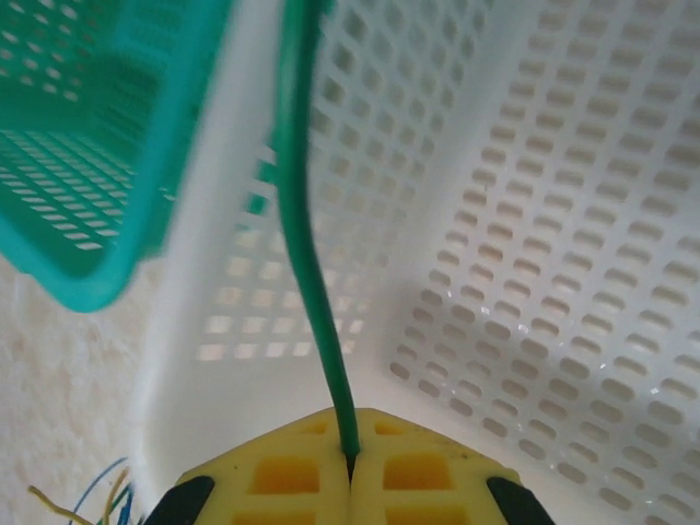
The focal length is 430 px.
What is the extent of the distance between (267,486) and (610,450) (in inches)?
5.75

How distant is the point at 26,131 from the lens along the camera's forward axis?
283mm

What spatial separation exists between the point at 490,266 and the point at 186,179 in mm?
123

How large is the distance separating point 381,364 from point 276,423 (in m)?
0.060

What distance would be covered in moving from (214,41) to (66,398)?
33.8 cm

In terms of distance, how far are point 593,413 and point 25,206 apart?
0.259 m

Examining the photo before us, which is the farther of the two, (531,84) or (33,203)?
(33,203)

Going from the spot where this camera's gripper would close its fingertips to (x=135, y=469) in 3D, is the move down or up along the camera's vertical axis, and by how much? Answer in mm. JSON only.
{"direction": "down", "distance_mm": 30}

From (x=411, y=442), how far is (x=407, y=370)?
0.417 ft

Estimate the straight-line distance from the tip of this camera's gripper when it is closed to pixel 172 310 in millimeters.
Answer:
70

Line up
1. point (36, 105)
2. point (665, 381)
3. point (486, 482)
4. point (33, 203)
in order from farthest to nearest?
point (36, 105)
point (33, 203)
point (665, 381)
point (486, 482)

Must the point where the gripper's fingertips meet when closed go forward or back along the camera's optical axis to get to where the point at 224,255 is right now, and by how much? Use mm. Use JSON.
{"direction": "forward", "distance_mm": 40}

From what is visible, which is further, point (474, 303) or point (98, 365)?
point (98, 365)

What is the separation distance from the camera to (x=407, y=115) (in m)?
0.166

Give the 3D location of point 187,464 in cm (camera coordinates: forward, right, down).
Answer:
(13.9, -5.3, 6.4)

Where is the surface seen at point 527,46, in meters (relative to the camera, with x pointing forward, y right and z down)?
(0.175, 0.073, -0.090)

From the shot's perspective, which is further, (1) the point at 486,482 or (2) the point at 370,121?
(2) the point at 370,121

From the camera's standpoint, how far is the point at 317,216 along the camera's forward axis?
154 mm

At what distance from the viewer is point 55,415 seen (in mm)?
353

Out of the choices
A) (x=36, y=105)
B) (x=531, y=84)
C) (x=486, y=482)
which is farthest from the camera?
(x=36, y=105)

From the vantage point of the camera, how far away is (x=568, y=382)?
0.546ft

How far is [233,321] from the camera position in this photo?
0.477 feet

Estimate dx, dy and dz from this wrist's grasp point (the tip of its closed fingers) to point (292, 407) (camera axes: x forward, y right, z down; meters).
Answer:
(0.082, -0.024, 0.022)

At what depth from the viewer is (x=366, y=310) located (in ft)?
0.644

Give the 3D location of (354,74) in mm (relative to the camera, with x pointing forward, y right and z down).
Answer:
(141, 2, -63)

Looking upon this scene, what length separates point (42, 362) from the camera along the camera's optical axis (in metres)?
0.364

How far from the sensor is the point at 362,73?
143mm
